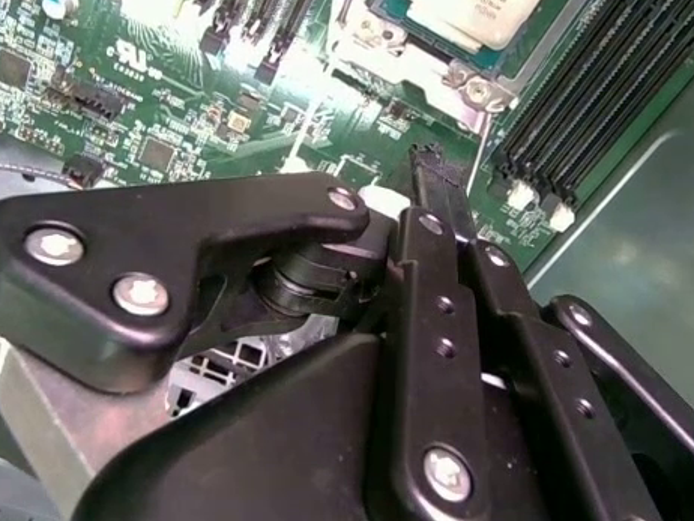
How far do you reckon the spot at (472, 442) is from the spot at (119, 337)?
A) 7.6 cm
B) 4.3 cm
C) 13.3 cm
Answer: B) 4.3 cm
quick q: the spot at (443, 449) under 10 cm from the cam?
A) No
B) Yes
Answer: B) Yes
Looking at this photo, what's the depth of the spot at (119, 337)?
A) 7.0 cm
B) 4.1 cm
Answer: A) 7.0 cm
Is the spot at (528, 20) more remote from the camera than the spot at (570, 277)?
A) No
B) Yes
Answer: A) No
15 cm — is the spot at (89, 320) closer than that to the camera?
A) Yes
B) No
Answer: A) Yes
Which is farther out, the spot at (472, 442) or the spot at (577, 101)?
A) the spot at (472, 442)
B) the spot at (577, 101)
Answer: B) the spot at (577, 101)
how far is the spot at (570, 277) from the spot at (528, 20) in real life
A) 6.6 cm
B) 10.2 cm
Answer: B) 10.2 cm
